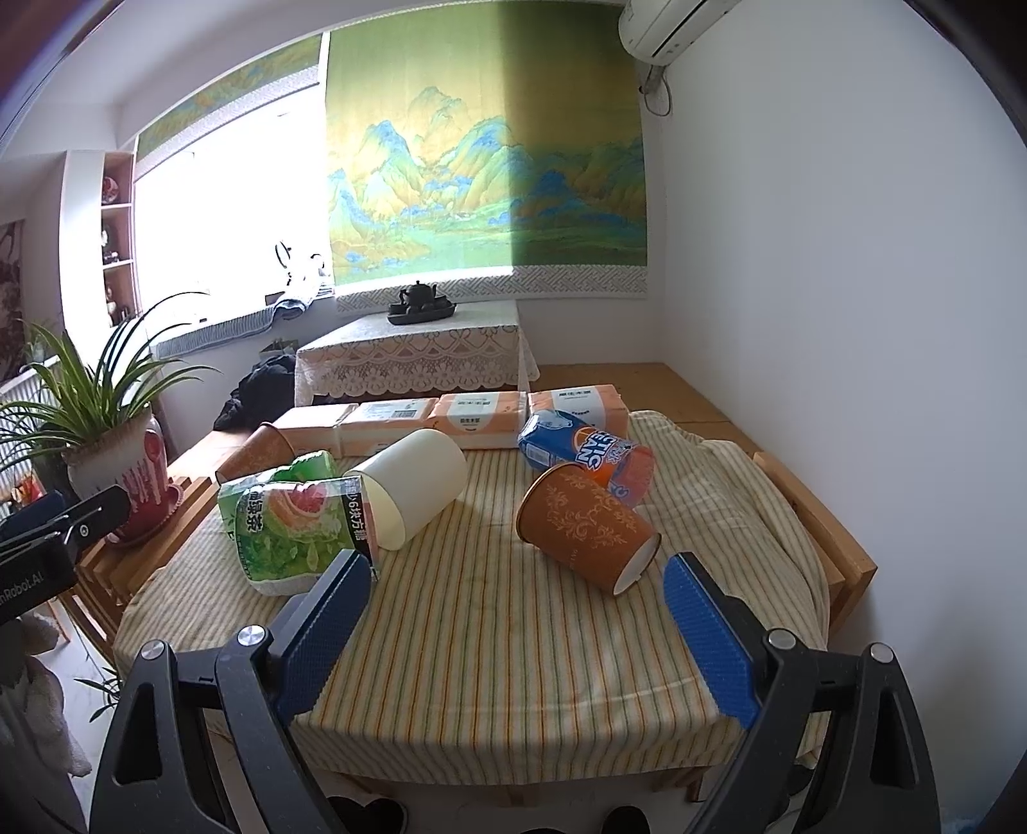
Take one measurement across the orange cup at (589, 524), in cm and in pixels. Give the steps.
True size ≈ 5.7 cm
Edges: (564, 564), (609, 493)
Size in pixels = sqrt((609 - 564)^2 + (564 - 493)^2) = 84 px
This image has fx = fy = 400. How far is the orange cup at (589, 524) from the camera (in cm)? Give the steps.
Distance from the camera = focal length * true size / size in pixels = 400 * 5.7 / 84 = 27.1 cm
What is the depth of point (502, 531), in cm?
32.7
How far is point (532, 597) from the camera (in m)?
0.261
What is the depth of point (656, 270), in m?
1.631
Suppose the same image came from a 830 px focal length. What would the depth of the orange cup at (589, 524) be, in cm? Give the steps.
Distance from the camera = focal length * true size / size in pixels = 830 * 5.7 / 84 = 56.3 cm
